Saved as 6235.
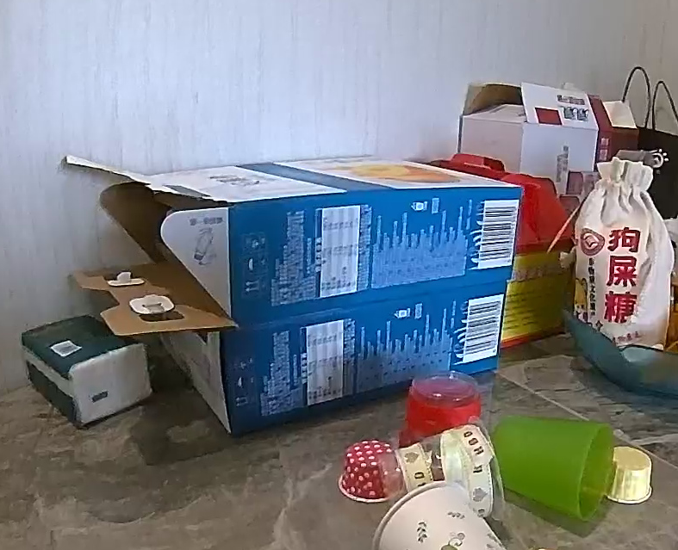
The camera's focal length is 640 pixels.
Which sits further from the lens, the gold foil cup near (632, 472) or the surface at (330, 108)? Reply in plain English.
It would be the surface at (330, 108).
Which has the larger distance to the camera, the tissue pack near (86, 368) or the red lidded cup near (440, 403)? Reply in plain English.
The tissue pack sits farther back.
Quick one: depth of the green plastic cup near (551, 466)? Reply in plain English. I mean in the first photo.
I'd estimate 16 inches.
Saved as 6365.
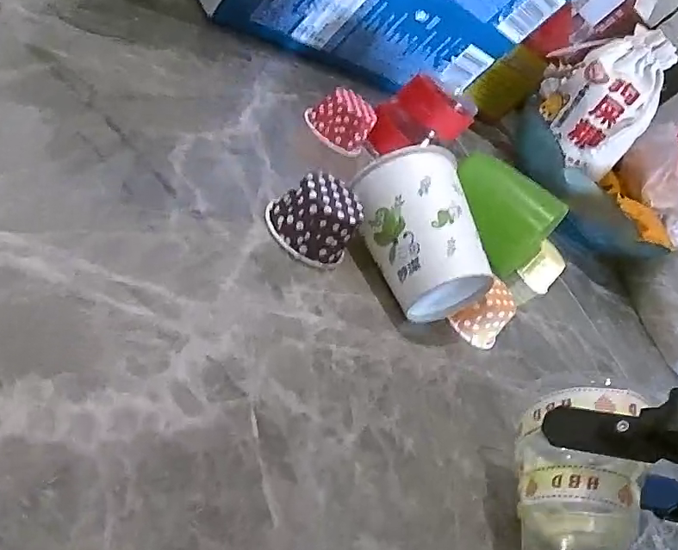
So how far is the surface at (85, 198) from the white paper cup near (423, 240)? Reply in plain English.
I'd say 7 inches.
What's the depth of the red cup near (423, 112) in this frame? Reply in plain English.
18 inches from the camera.
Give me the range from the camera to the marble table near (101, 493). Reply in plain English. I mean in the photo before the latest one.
I'd say 19 inches.
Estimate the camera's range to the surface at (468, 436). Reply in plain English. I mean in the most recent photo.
Close to 13 inches.
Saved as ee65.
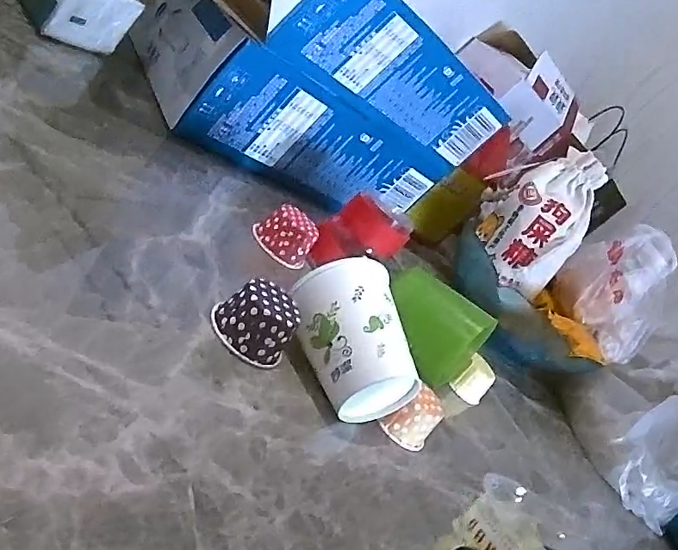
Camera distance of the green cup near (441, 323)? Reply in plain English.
19 inches or so.
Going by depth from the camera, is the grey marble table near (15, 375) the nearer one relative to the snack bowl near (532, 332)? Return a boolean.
true
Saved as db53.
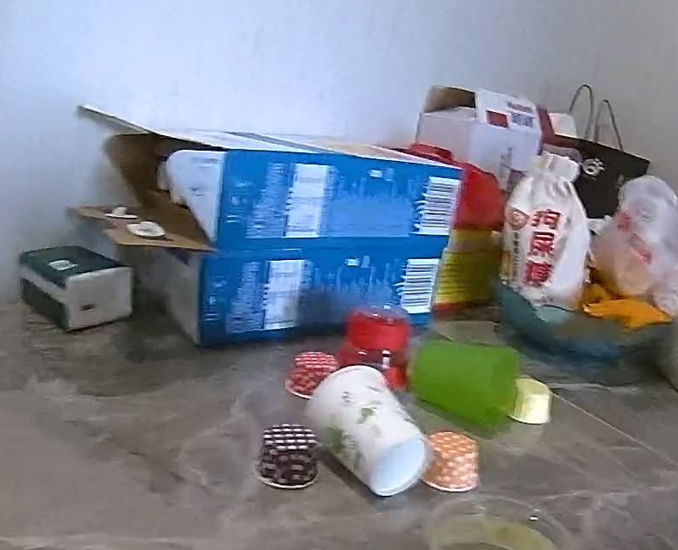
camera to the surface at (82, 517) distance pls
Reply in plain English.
Estimated at 15 inches.
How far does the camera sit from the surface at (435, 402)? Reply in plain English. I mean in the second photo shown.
It's about 13 inches away.
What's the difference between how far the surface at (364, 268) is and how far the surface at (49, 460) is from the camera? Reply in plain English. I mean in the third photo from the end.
It's 7 inches deeper.
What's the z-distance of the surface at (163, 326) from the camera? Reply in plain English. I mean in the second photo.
Approximately 10 inches.
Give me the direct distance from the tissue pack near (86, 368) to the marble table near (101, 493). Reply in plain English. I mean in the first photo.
Roughly 5 inches in a straight line.
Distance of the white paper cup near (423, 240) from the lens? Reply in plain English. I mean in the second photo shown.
13 inches, roughly.
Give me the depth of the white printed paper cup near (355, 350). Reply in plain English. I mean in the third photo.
I'd estimate 14 inches.
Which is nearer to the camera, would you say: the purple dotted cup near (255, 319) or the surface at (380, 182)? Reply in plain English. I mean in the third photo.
The purple dotted cup near (255, 319) is nearer the lens.
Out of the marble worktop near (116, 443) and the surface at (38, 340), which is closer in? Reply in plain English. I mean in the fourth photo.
That would be the marble worktop near (116, 443).
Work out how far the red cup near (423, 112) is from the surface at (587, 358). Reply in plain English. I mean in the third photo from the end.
Close to 9 inches.
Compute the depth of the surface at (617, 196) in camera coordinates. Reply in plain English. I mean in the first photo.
I'd estimate 24 inches.
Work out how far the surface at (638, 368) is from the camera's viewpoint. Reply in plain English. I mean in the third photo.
The surface at (638, 368) sits about 30 inches away.
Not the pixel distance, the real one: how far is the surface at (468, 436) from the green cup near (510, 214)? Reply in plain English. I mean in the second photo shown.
About 8 inches, straight-line.
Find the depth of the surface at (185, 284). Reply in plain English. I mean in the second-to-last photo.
It's about 15 inches away.
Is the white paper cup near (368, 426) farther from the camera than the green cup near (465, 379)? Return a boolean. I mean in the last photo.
false
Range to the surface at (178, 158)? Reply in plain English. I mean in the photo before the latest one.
Maybe 20 inches.
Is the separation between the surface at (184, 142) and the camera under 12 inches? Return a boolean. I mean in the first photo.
false
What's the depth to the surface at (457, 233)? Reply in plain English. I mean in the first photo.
The surface at (457, 233) sits about 24 inches away.
